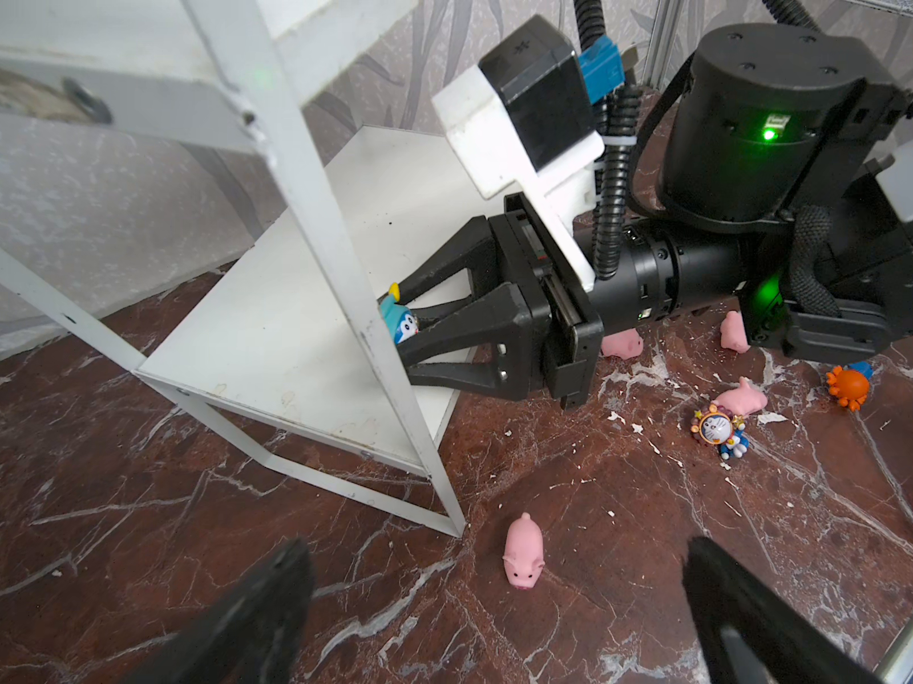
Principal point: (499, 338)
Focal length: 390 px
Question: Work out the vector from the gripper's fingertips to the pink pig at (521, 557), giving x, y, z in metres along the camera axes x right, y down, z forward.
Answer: (0.019, 0.108, 0.206)

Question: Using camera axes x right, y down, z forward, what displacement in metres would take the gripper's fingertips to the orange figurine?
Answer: (0.343, -0.013, 0.281)

